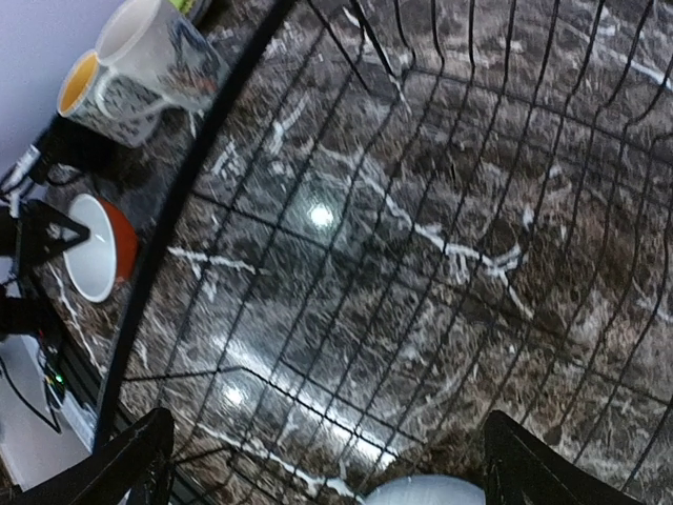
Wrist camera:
How far does the hand have to reach forward to get level with the cup near (124, 97)?
[a] 289 mm
[b] 103 mm
[c] 205 mm
[d] 145 mm
[a] 289 mm
How far ahead of the fingertips, in the direction they point, is the white bowl near (89, 260)?
[a] 254 mm
[b] 168 mm
[c] 111 mm
[d] 384 mm
[a] 254 mm
For alignment with the cup near (124, 97), how much vertical motion in the tool frame does the gripper need?
[a] down 100 mm
[b] up 100 mm
[b] up 100 mm
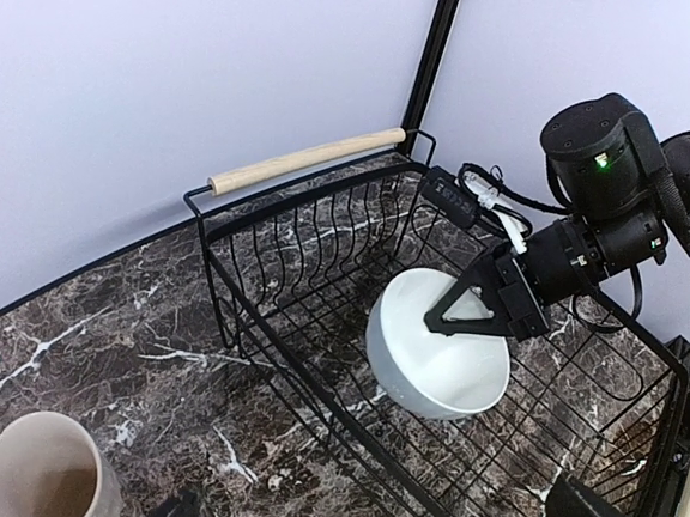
How far does the hand have to reach forward to get level with the cup near (60, 502)?
[a] 383 mm
[b] 179 mm
[c] 39 mm
[d] 84 mm
[d] 84 mm
How far ahead of the fingertips, in the direction they point, is the white bowl near (441, 376)?
[a] 449 mm
[b] 208 mm
[b] 208 mm
For alignment with the cup near (60, 502), how much vertical motion in the tool frame does the gripper need?
[a] down 173 mm
[b] up 173 mm
[a] down 173 mm
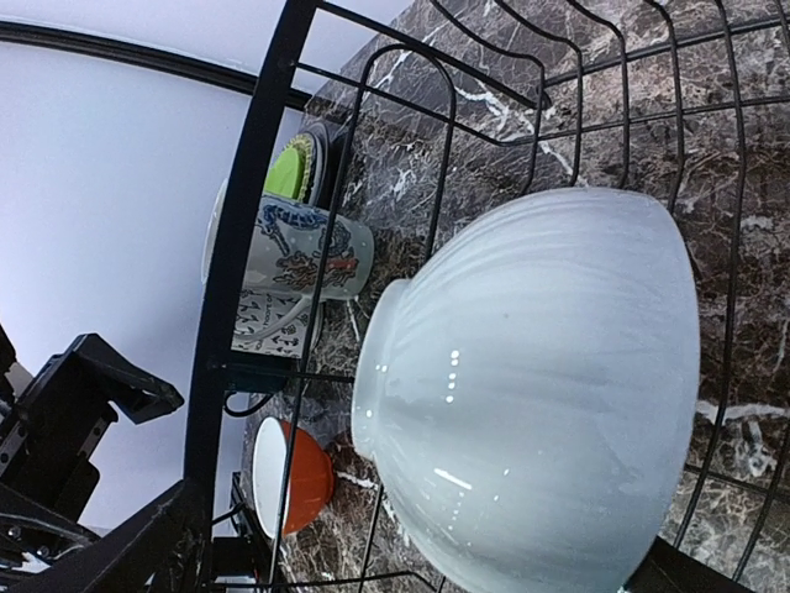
How far does the hand have to reach forward to get level with the orange bowl near (311, 484)?
[a] 175 mm
[b] 379 mm
[c] 80 mm
[a] 175 mm
How far ahead of the fingertips, in the direction they point, is the cream mug near (289, 235)?
[a] 255 mm
[b] 151 mm
[c] 430 mm
[a] 255 mm
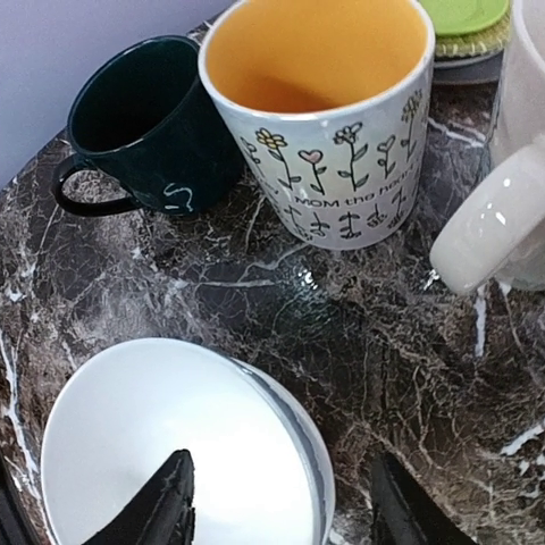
How far does the hand have to reach forward to get level with the lime-green plate near (454, 17)?
[a] 195 mm
[b] 1853 mm
[c] 875 mm
[d] 413 mm
[a] 195 mm
How far ahead of the fingertips, in the direction they point, is the white bowl near (159, 414)?
[a] 34 mm
[b] 51 mm
[b] 51 mm
